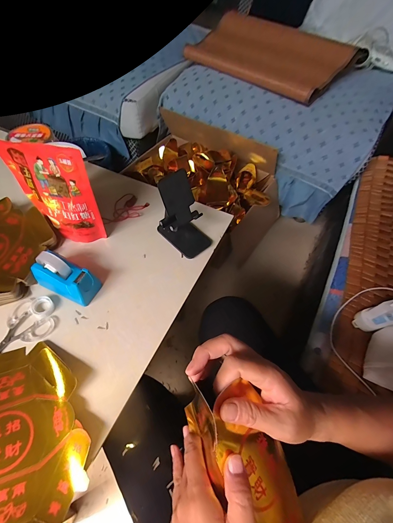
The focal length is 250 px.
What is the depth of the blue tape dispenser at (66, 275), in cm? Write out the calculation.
Endpoints: (34, 262), (96, 294)
Physical size: about 12.2 cm
Size in the image = sqrt((96 - 34)^2 + (294 - 262)^2) = 70 px
Depth = focal length * physical size / size in the image = 250 * 12.2 / 70 = 43.6 cm
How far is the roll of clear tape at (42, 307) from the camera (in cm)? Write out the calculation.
Endpoints: (29, 307), (55, 307)
Physical size: about 4.5 cm
Size in the image = 55 - 29 = 26 px
Depth = focal length * physical size / size in the image = 250 * 4.5 / 26 = 43.3 cm
